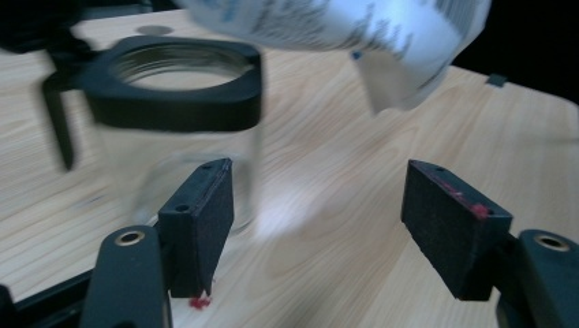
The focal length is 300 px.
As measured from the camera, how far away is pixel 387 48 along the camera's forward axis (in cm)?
13.2

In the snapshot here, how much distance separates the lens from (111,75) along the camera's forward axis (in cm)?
11.6

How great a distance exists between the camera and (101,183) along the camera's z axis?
183mm

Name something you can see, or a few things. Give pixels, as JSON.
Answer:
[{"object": "black collar", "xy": [179, 88]}]

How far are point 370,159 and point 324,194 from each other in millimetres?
59

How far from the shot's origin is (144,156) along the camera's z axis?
0.130 meters

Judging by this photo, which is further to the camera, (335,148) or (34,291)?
(335,148)

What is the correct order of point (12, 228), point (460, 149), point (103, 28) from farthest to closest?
point (103, 28) > point (460, 149) > point (12, 228)

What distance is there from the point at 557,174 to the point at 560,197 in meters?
0.035

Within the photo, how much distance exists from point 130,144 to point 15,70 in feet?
0.881

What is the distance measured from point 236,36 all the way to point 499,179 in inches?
8.74

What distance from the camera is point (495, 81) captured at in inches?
15.56

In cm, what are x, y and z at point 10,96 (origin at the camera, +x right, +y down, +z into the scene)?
(-23.5, -5.7, 24.8)

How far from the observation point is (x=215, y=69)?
0.509 ft

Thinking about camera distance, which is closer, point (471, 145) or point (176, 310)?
point (176, 310)

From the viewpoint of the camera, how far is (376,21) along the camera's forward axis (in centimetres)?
12.4

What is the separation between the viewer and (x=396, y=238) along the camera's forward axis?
173 millimetres

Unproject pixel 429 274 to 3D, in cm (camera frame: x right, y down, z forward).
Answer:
(7.4, 5.8, 15.6)
